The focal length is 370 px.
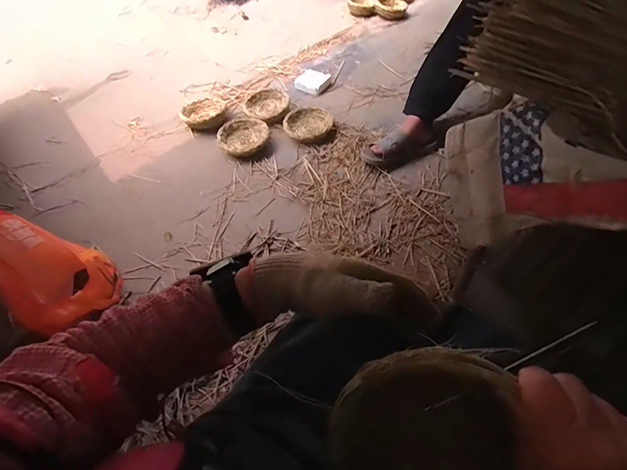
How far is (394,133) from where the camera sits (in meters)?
1.249

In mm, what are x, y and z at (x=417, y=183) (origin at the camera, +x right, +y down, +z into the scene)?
(338, -169, 1212)

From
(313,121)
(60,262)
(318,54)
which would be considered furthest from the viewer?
(318,54)

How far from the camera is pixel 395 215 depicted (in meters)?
1.126

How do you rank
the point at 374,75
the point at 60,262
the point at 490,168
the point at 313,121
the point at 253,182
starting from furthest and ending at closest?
1. the point at 374,75
2. the point at 313,121
3. the point at 253,182
4. the point at 60,262
5. the point at 490,168

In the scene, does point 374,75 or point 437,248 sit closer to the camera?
point 437,248

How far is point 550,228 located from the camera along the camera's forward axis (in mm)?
749

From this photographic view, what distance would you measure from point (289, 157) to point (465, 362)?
1130 mm

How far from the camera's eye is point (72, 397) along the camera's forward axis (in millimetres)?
257

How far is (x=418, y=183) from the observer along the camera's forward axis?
1210 millimetres

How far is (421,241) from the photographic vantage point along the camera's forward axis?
106.0 cm

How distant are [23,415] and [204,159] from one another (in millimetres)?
1212

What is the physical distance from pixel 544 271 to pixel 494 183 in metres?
0.238

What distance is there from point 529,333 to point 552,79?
18.70 inches

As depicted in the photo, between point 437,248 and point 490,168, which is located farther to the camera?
point 437,248

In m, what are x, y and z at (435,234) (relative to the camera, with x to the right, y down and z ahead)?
(0.350, -0.003, 1.073)

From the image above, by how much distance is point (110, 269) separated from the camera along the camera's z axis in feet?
3.480

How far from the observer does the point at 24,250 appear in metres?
0.961

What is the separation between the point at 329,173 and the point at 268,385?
952 millimetres

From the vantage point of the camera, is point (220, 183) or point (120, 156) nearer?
point (220, 183)

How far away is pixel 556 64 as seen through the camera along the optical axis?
579 mm

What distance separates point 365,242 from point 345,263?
0.731 m

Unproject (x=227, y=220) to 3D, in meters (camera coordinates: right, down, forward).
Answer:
(-0.271, -0.046, 1.171)
